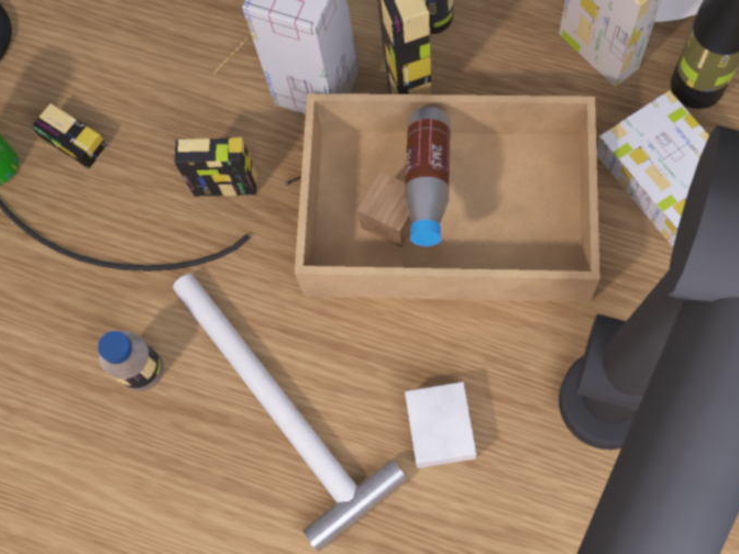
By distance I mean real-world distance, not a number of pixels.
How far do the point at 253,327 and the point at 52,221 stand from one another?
0.850 feet

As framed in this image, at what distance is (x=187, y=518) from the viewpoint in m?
1.043

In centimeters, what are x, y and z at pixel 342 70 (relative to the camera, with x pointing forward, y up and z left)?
(112.3, 22.1, 2.9)

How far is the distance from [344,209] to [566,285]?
0.258 metres

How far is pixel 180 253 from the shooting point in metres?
1.134

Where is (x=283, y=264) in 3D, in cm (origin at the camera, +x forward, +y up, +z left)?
(112.2, 1.4, 9.2)

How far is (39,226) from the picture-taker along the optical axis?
1.157 metres

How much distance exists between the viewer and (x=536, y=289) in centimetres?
105.2

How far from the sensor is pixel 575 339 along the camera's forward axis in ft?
3.517

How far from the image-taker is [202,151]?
1.071 m

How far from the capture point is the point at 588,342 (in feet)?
3.012

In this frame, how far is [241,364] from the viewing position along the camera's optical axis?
1.064m

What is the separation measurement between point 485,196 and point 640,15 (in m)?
0.244

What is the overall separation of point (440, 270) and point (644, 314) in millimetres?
406

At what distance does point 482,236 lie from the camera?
43.78 inches

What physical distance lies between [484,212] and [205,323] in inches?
12.52

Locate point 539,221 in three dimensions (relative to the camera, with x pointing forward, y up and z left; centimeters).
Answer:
(111.3, 5.9, -18.2)
